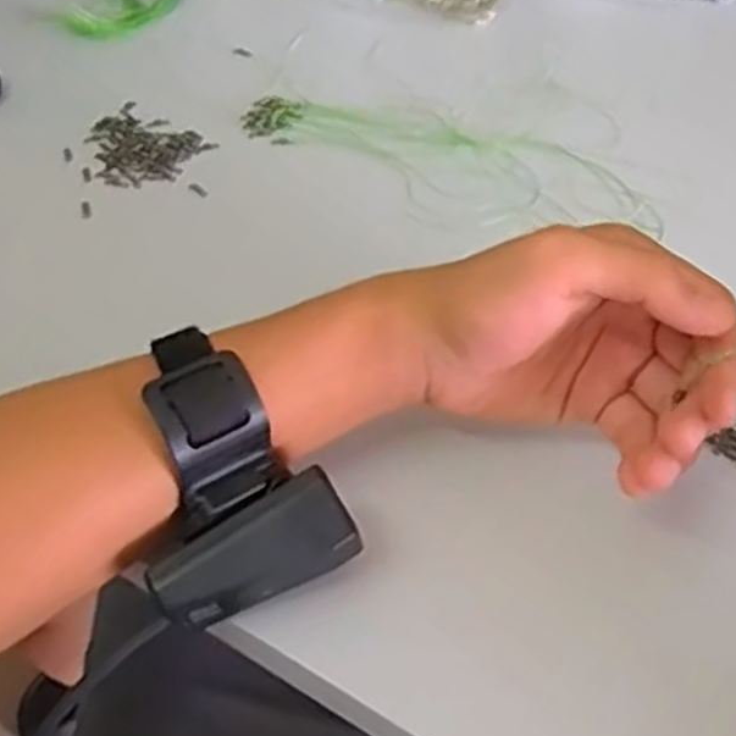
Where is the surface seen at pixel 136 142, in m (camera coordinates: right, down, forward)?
(-0.144, -0.142, 0.572)

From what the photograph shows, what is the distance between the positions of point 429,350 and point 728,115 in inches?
14.36

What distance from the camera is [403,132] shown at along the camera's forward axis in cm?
56.1

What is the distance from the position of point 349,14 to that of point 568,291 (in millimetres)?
437

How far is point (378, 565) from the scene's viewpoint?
14.77 inches

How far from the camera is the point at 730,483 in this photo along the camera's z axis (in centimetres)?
37.5

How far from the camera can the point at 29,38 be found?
69.5 cm

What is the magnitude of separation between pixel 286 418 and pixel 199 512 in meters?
0.045

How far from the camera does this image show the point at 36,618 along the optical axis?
0.340 metres

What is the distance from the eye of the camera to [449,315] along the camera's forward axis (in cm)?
32.9

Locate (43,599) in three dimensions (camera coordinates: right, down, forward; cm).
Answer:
(-11.1, 7.9, 33.7)

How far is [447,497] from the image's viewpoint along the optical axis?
382mm

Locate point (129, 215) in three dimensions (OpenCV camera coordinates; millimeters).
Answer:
(-134, -87, 523)

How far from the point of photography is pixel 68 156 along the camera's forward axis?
566mm

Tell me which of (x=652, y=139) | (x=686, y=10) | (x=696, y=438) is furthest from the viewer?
(x=686, y=10)

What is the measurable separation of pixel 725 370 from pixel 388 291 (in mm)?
124

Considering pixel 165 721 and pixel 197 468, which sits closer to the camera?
pixel 197 468

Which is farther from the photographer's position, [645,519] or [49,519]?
[645,519]

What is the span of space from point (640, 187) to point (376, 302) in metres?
0.246

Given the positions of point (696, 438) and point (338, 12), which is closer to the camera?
point (696, 438)

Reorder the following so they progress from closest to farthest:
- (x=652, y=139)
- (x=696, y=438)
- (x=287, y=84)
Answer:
(x=696, y=438), (x=652, y=139), (x=287, y=84)

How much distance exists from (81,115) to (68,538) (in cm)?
35.0

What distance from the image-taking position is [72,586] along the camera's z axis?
340mm
